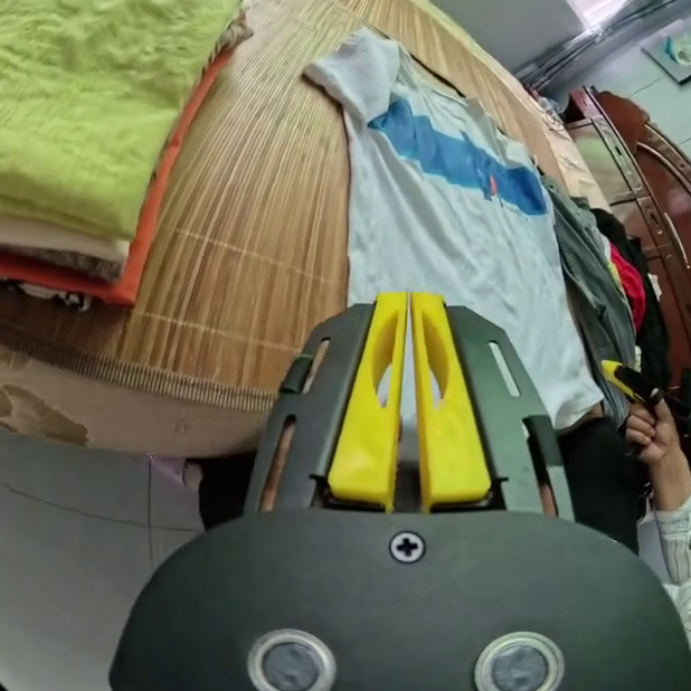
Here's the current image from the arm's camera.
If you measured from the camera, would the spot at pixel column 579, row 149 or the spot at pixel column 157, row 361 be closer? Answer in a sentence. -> The spot at pixel column 579, row 149 and the spot at pixel column 157, row 361 differ in depth, and the closer of them is the spot at pixel column 157, row 361.
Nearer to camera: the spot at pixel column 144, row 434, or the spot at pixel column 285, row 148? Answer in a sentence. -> Measured from the camera, the closer of the spot at pixel column 144, row 434 and the spot at pixel column 285, row 148 is the spot at pixel column 144, row 434.
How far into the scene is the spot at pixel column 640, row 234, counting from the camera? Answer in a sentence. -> Looking through the camera, the spot at pixel column 640, row 234 is about 132.4 centimetres away.
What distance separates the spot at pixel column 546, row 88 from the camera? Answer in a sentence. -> The distance from the camera to the spot at pixel column 546, row 88 is 198.2 centimetres.
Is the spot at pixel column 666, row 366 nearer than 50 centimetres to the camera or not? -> No.
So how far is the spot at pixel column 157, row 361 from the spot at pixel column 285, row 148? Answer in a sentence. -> The real-world distance between the spot at pixel column 157, row 361 and the spot at pixel column 285, row 148 is approximately 33.0 centimetres.
